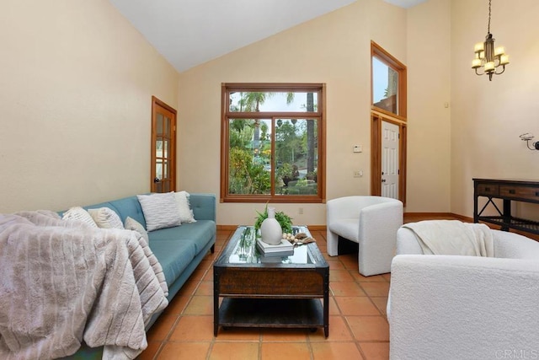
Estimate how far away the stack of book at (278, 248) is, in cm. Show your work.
Edges: (256, 246), (294, 248)
True size ≈ 28.4 cm
Size in pixels = √((294 − 256)² + (248 − 246)²) = 38 px
Focal length ≈ 260 px
Depth = focal length × true size ÷ size in pixels = 260 × 28.4 ÷ 38 = 194.3 cm
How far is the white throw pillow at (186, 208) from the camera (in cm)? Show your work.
Edges: (181, 190), (188, 222)
True size ≈ 39.1 cm
Size in pixels = √((188 − 181)² + (222 − 190)²) = 33 px
Depth = focal length × true size ÷ size in pixels = 260 × 39.1 ÷ 33 = 308.1 cm
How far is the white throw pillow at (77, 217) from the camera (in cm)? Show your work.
Edges: (62, 218), (98, 226)
True size ≈ 23.4 cm
Size in pixels = √((98 − 62)² + (226 − 218)²) = 37 px
Depth = focal length × true size ÷ size in pixels = 260 × 23.4 ÷ 37 = 164.4 cm
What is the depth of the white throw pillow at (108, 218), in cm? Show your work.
Edges: (87, 210), (124, 228)
True size ≈ 28.3 cm
Size in pixels = √((124 − 87)² + (228 − 210)²) = 41 px
Depth = focal length × true size ÷ size in pixels = 260 × 28.3 ÷ 41 = 179.5 cm
